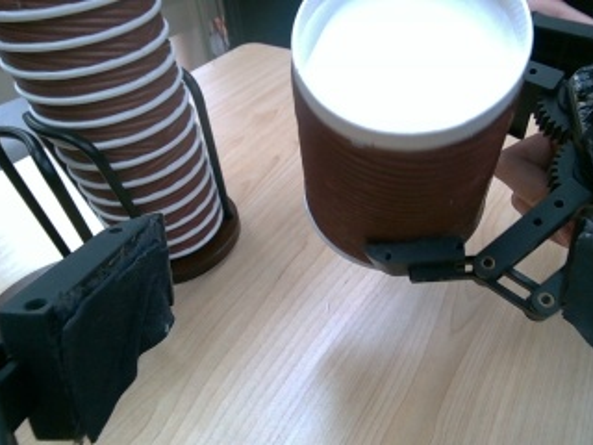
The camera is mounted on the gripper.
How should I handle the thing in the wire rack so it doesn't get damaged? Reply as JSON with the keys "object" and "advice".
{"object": "stack of disposable cups", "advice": "Steady the stack and lift one off the top gently, without squeezing hard enough to crush the sides."}

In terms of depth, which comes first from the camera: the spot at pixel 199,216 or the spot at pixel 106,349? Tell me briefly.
The spot at pixel 106,349, it seems.

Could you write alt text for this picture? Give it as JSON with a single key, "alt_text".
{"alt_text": "A brown ribbed cup with a white rim near black mechanical grippers, above a light wooden table with a stack of similar cups in a holder."}

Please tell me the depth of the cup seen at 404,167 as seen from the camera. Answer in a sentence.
It's about 11.8 cm away.

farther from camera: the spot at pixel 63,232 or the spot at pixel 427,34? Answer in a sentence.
That would be the spot at pixel 63,232.

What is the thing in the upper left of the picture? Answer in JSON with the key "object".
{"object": "a stack of brown cups with white rims in a dark wire holder"}

